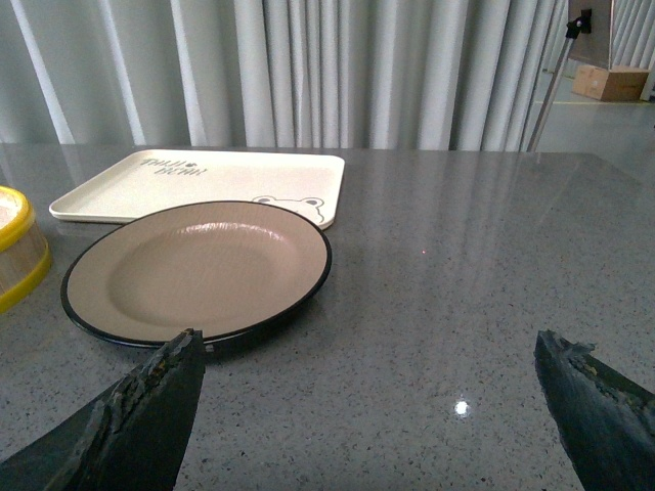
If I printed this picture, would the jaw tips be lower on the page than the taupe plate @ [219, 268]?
Yes.
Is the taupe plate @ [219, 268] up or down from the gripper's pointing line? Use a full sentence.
In the tool frame, pointing straight at the taupe plate @ [219, 268] requires the gripper to move down.
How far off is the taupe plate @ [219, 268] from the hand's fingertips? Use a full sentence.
Measured at the fingertips, my distance to the taupe plate @ [219, 268] is 31.0 centimetres.
